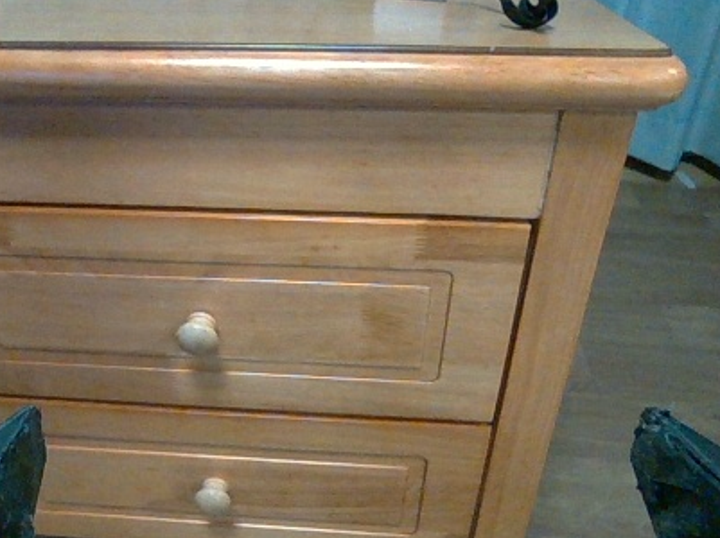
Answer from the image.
Operator: how far is the hand from the round wooden knob at pixel (198, 332) at the finger tips
(Unit: cm) Return JSON.
Robot: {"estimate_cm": 33.4}
